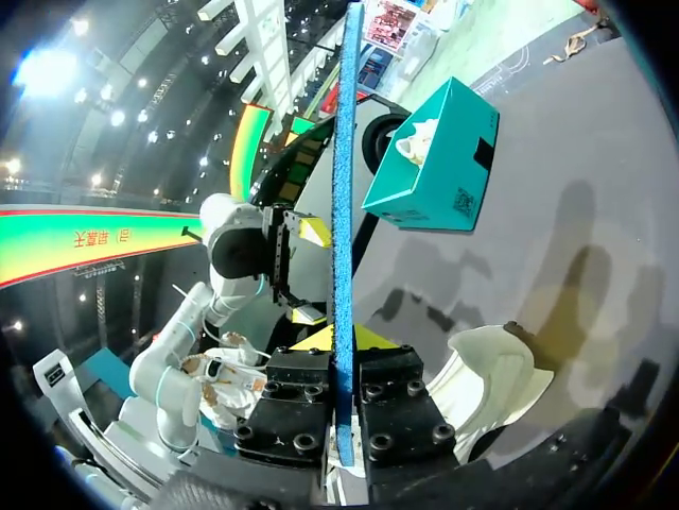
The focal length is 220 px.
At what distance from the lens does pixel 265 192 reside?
8.554 ft

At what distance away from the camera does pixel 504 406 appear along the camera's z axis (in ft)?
0.374

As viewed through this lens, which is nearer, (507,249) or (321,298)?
(507,249)

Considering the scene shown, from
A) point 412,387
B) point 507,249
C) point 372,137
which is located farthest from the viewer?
point 372,137

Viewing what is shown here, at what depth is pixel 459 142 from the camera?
337 mm

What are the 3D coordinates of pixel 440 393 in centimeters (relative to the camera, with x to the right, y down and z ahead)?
(10.3, 15.8, 18.5)

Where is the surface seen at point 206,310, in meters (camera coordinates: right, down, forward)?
(-0.391, 0.186, 0.532)

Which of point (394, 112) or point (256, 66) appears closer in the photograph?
point (394, 112)

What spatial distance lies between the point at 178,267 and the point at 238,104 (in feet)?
17.492

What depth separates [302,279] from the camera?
261.9cm

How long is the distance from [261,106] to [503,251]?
7.587 m

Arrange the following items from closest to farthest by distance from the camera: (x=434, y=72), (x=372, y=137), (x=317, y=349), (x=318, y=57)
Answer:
(x=317, y=349) → (x=372, y=137) → (x=434, y=72) → (x=318, y=57)

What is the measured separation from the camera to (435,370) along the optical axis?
0.973 feet

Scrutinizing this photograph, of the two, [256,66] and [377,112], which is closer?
[377,112]

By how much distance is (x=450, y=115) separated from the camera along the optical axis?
0.331 m

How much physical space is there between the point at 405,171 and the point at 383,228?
0.247 meters

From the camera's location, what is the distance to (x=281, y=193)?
2773 millimetres

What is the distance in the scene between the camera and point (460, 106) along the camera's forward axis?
1.098 ft

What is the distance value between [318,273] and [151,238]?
5.401m

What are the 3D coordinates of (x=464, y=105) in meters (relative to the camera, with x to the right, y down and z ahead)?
(0.236, -0.274, 0.336)

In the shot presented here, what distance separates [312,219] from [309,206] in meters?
2.374

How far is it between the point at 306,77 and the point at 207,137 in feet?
12.435

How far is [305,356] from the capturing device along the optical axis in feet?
0.267
